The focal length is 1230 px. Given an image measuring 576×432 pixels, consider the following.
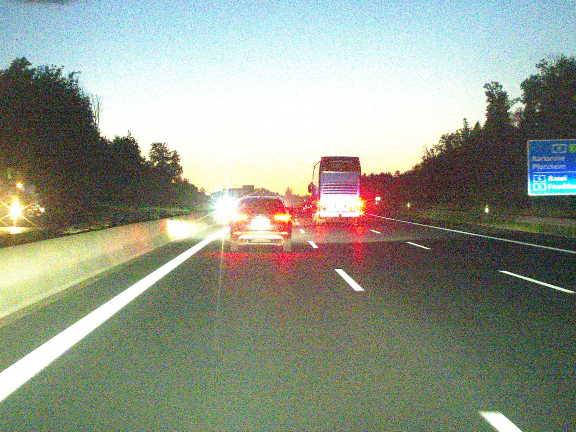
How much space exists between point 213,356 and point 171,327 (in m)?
2.58

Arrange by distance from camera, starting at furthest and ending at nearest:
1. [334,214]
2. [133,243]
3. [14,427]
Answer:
[334,214] → [133,243] → [14,427]

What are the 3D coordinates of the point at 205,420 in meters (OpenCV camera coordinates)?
(-0.58, 1.43, 8.67)

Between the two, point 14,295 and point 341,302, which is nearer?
point 14,295

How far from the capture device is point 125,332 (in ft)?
46.7

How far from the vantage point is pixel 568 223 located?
53.2 m

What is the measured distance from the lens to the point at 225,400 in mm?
9475

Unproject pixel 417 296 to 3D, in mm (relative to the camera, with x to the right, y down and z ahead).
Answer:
(2059, 1274, 19594)

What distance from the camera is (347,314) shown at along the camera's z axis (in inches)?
651

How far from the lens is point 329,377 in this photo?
10.6 meters

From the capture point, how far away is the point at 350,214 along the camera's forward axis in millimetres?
71355

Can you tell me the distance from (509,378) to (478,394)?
2.99 feet

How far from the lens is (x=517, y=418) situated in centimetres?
884

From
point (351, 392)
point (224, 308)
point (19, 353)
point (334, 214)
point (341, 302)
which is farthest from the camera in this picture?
point (334, 214)

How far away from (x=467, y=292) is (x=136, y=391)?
11.5 meters

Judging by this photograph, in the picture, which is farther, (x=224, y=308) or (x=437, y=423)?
(x=224, y=308)

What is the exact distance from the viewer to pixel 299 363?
11731mm

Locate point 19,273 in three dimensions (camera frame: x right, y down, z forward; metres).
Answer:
(-3.61, 0.76, 16.53)

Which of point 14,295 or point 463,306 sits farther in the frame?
point 463,306

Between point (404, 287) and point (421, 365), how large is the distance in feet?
33.7

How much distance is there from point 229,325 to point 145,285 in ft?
21.7

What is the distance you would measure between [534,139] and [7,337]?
5615 centimetres

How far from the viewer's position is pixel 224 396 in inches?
386
